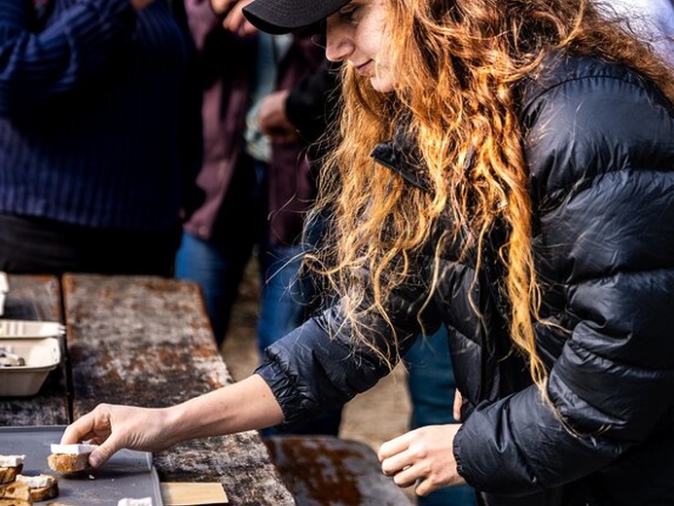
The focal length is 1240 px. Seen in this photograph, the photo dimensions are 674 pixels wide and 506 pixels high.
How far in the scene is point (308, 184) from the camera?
3.65 metres

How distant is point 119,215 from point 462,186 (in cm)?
157

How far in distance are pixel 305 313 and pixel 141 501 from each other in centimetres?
190

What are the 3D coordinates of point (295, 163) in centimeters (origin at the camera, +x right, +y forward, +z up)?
(-12, 370, 27)

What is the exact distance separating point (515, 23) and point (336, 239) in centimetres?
59

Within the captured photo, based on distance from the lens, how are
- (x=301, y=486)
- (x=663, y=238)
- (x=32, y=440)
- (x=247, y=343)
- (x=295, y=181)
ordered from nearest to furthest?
(x=663, y=238)
(x=32, y=440)
(x=301, y=486)
(x=295, y=181)
(x=247, y=343)

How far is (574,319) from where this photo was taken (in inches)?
68.2

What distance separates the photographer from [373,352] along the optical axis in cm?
211

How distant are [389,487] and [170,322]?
663mm

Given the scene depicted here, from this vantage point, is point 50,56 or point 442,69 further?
point 50,56

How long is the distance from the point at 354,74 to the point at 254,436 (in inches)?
25.9

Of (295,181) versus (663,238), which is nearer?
(663,238)

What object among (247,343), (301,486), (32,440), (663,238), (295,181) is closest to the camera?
(663,238)

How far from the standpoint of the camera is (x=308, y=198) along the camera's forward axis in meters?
3.64

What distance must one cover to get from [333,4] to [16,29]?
4.54ft

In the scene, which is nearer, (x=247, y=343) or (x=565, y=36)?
(x=565, y=36)

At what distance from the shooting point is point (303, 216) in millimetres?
3625

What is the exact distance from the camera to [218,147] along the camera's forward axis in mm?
3858

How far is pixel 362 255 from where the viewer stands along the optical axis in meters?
2.05

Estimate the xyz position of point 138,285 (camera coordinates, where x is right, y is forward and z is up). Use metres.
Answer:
(-0.51, 3.18, -0.08)

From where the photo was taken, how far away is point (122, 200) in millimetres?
3158

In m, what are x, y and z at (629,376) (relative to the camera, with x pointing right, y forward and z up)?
(0.39, 1.64, -0.16)

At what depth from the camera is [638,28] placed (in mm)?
2007
